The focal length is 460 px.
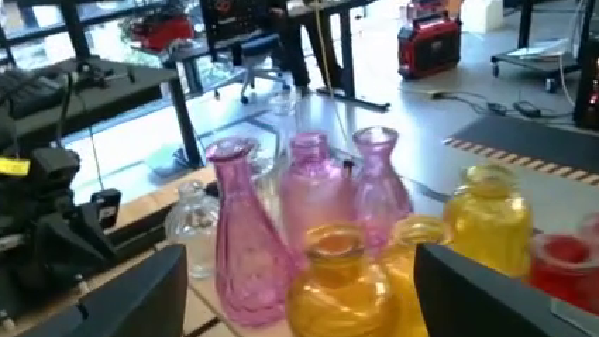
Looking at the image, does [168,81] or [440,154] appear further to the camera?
[440,154]

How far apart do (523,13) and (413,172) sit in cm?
176.1

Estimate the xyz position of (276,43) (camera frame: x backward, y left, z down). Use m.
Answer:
(-3.210, 0.164, -0.870)

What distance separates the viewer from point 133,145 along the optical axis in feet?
10.691

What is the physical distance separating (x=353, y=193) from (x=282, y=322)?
0.386 ft

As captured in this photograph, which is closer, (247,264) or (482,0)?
(247,264)

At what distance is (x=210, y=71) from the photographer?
147.94 inches

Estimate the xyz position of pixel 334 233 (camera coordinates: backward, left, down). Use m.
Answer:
(-0.250, -0.019, 0.035)

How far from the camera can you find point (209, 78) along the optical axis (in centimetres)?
375.8

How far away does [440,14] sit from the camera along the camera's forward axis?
3.729 m

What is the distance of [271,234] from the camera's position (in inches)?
13.81

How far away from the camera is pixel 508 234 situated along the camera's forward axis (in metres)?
0.301

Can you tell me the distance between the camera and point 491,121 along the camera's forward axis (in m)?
2.835

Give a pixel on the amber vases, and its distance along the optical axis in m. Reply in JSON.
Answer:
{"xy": [343, 317], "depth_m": 0.234}

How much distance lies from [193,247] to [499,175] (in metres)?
0.255

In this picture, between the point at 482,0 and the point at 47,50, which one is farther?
the point at 482,0

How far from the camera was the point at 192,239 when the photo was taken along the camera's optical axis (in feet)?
1.327

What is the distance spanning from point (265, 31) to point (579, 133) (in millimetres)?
1771
